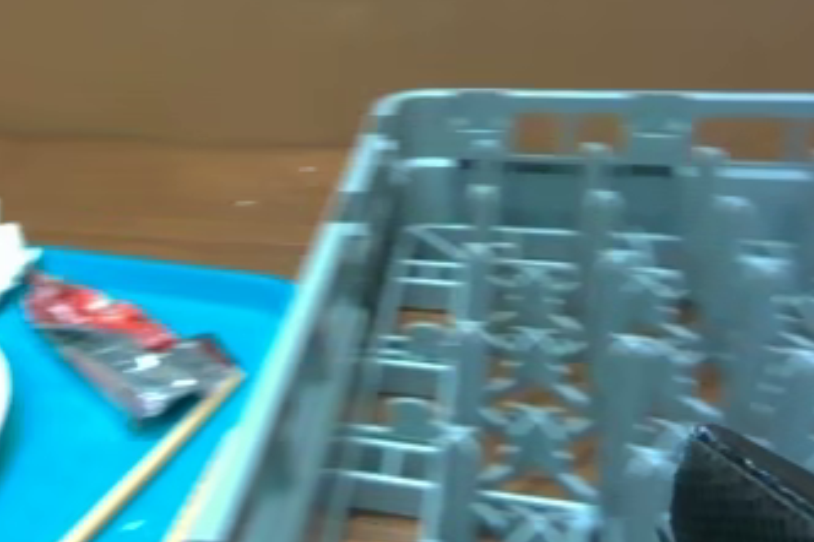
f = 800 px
Distance from the fingertips to the grey dish rack at pixel (x=574, y=297): 35 centimeters.
